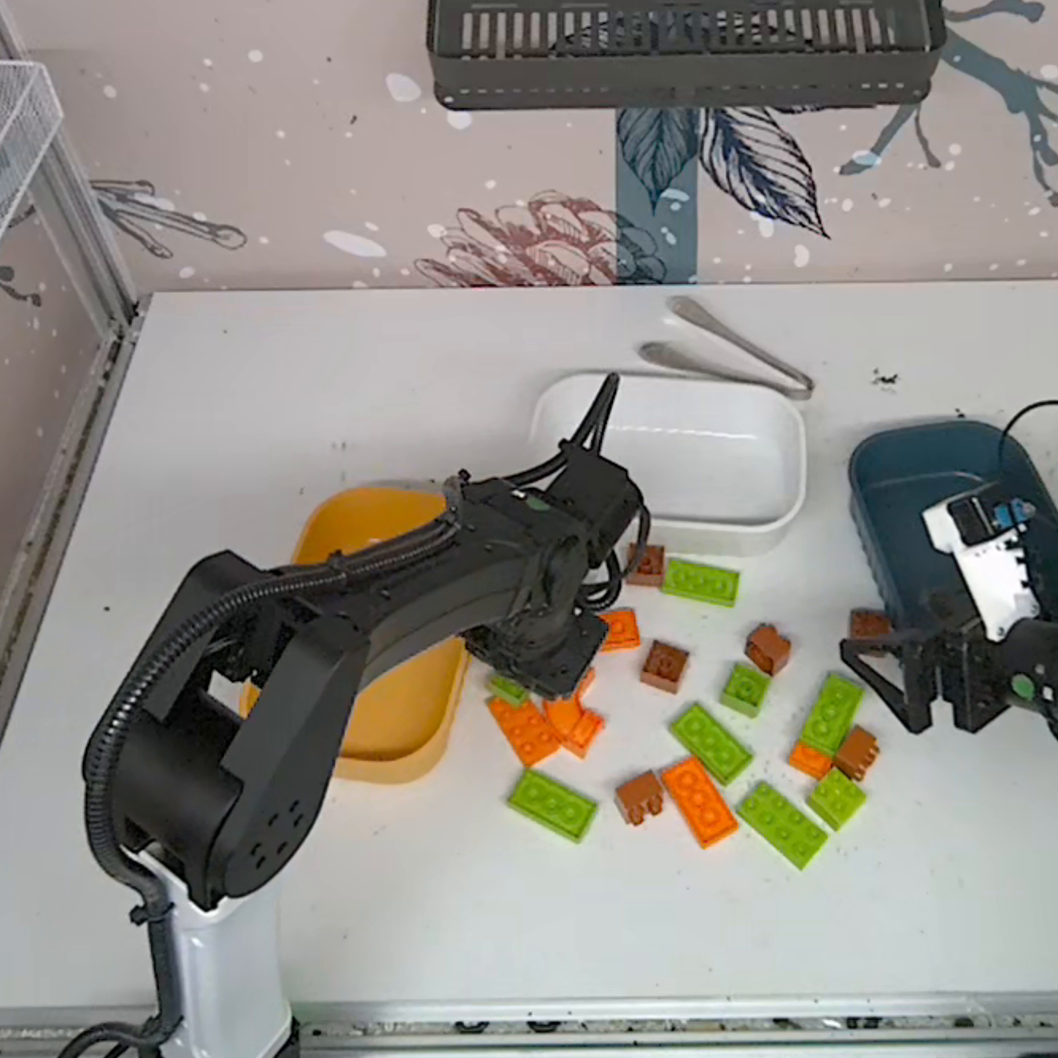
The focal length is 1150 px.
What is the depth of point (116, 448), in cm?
113.3
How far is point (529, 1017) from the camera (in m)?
0.811
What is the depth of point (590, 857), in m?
0.871
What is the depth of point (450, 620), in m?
0.634
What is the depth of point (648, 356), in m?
1.195
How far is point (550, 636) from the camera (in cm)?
80.7
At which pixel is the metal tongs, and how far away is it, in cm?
(717, 347), 121.4 cm
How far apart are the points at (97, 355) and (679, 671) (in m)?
0.752
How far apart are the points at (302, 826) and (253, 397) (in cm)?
69.7
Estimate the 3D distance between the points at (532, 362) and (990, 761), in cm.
56.8
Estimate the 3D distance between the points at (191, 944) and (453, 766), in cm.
36.9
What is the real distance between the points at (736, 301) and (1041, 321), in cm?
32.8
